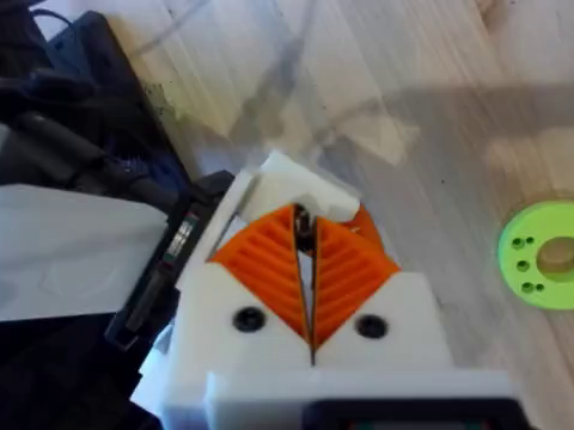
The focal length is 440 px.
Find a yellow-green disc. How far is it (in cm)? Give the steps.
Location: (554, 220)
Edges: (562, 201), (562, 308)
Size in pixels = 308 - 201 = 107 px
True size ≈ 8.7 cm
Depth = focal length × true size / size in pixels = 440 × 8.7 / 107 = 35.8 cm
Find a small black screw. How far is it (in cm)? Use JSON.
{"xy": [248, 321], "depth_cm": 14.1}
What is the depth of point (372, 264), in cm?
16.7
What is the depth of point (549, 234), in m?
0.339
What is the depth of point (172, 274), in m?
0.220
